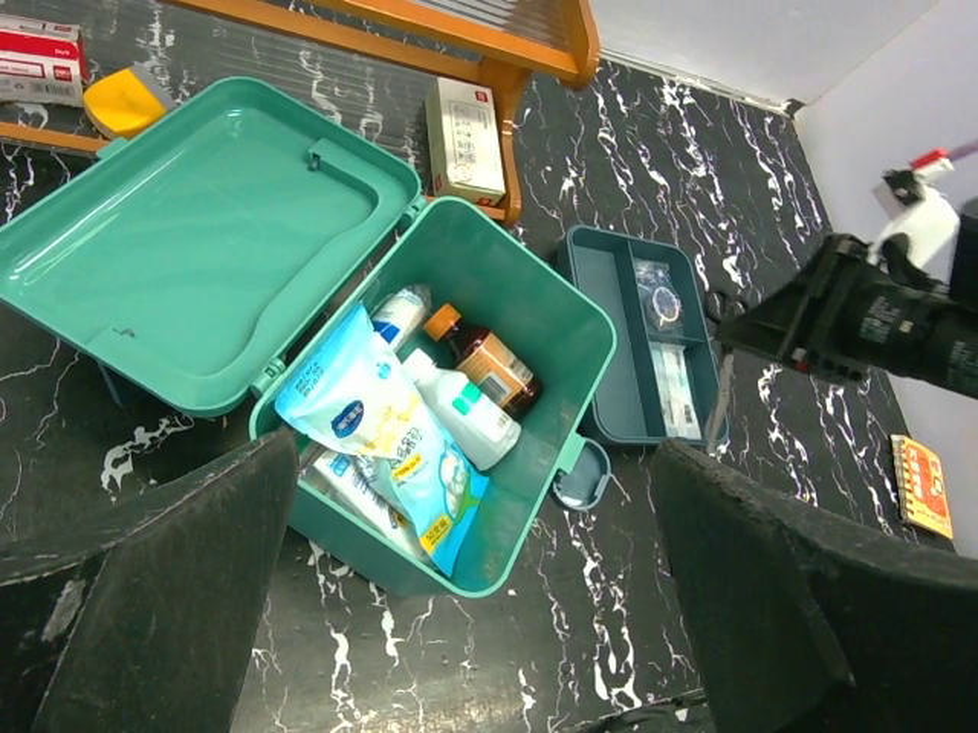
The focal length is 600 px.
Prompt: Swinging the camera to the left, is the red-white box at [42, 54] lost from view earlier or later than the middle of the current shot?
Response: Later.

Prompt: Suppose the image is cut down the middle and the two halves trade places. Would the red-white box at [42, 54] then sit in the left-hand half?
Response: No.

